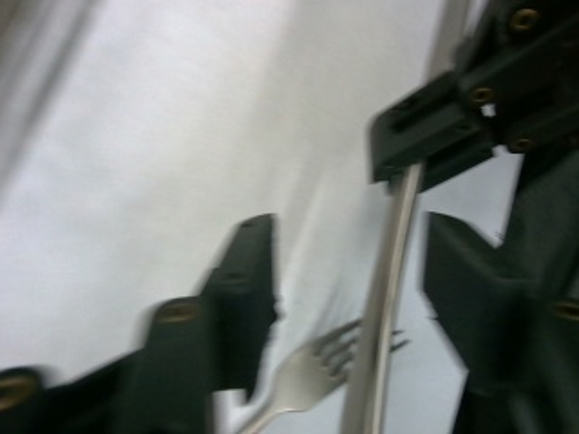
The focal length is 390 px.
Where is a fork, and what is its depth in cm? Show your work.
Position in the image: (312, 375)
Edge pixels: (286, 359), (317, 401)
Span in pixels = sqrt((317 - 286)^2 + (401 - 359)^2) = 52 px
Actual span ≈ 2.3 cm
Depth = focal length * actual span / span in pixels = 390 * 2.3 / 52 = 17.2 cm
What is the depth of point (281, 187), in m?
0.18
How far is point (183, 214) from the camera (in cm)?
17.5
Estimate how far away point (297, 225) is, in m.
0.18
